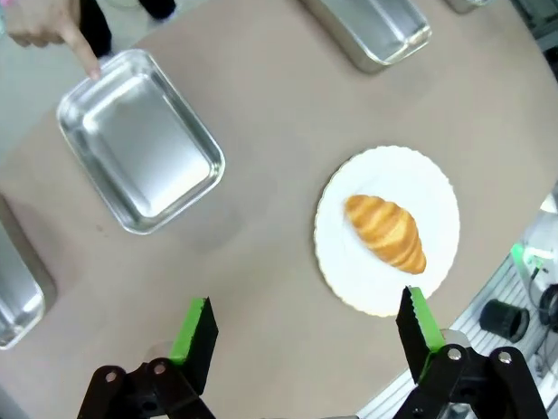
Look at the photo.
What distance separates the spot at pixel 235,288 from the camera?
Roughly 0.387 metres
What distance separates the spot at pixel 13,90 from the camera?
Roughly 1.095 metres
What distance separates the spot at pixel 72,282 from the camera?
Roughly 0.347 metres
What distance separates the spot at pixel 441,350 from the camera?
Roughly 0.091 metres
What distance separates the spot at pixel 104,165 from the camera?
Roughly 0.350 metres
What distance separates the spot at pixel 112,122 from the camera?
Roughly 0.354 metres
